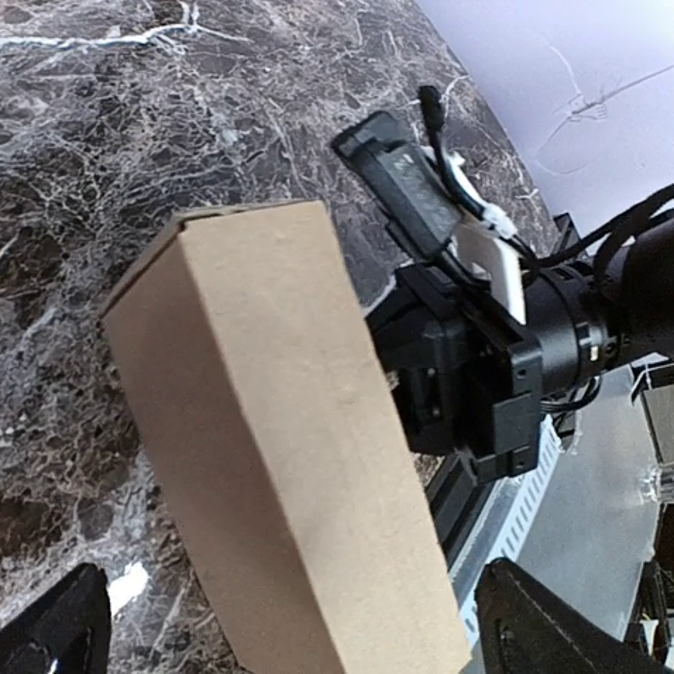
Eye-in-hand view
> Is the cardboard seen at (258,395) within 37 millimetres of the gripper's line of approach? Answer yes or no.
Yes
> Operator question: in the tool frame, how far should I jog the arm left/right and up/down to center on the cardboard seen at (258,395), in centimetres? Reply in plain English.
The sideways and vertical offset from the gripper's axis to the cardboard seen at (258,395) is 1.1 centimetres left and 2.0 centimetres up.
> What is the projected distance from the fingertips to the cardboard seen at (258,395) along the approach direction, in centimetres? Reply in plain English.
The axial distance from the jaws to the cardboard seen at (258,395) is 4.9 centimetres.
